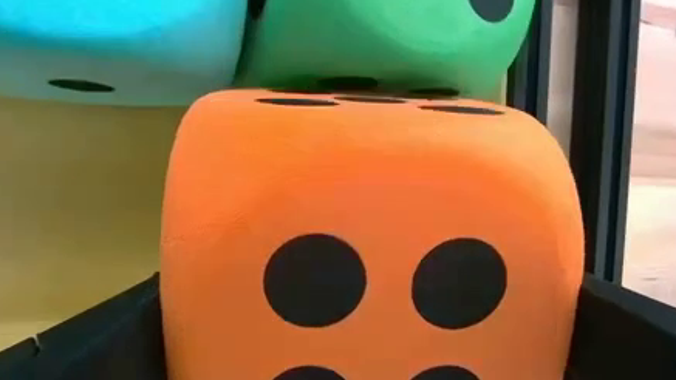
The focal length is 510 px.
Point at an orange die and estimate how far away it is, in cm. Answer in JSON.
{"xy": [365, 286], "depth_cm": 9.1}
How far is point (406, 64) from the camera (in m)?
0.132
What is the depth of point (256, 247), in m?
0.088
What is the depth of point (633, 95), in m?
0.250
